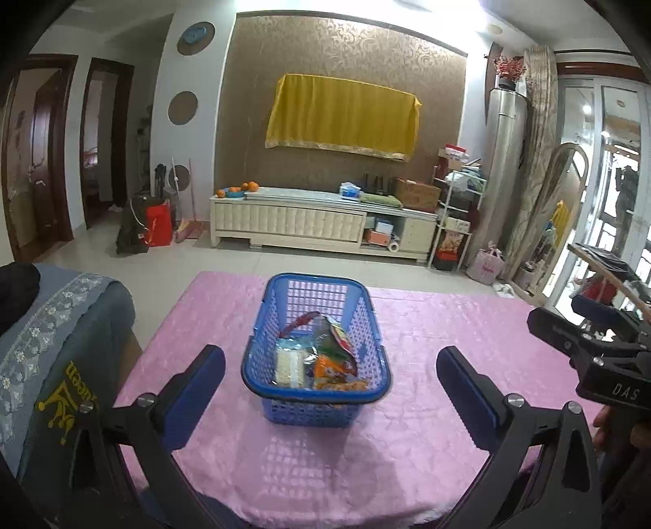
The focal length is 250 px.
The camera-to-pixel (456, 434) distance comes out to 32 cm.
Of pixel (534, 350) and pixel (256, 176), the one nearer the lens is pixel (534, 350).
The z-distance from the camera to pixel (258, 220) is 173 cm.
